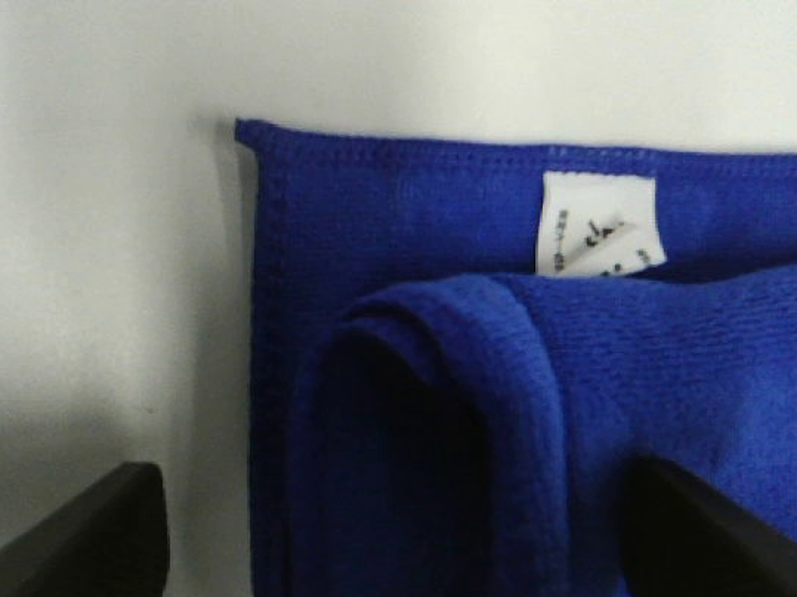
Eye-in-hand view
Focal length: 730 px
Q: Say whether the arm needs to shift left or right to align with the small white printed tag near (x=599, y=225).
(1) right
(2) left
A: 1
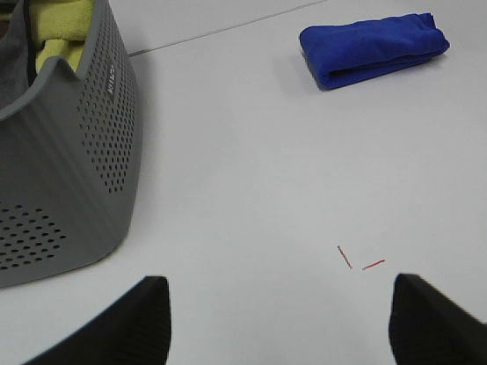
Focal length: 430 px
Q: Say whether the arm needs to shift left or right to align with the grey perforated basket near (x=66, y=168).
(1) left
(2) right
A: 1
